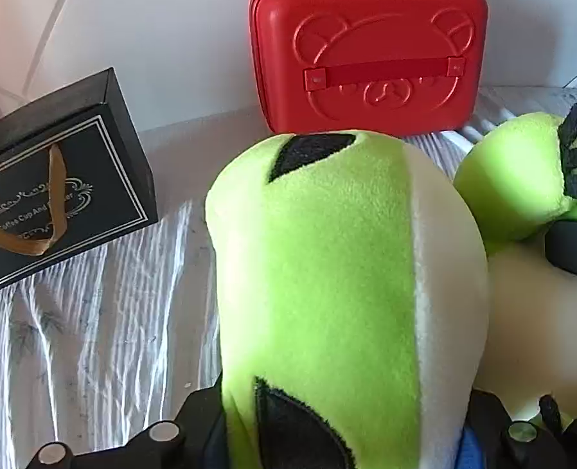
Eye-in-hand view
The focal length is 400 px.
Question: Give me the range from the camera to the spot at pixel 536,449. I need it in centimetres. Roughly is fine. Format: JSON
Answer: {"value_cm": 6}

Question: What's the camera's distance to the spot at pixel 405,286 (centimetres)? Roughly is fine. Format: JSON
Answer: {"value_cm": 8}

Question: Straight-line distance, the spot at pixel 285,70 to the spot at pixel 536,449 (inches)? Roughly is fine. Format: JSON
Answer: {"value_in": 17}

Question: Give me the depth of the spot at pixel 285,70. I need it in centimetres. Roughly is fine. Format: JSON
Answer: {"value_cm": 43}

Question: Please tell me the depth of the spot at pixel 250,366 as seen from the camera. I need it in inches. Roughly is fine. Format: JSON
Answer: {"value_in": 3}

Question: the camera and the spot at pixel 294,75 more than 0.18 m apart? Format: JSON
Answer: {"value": true}

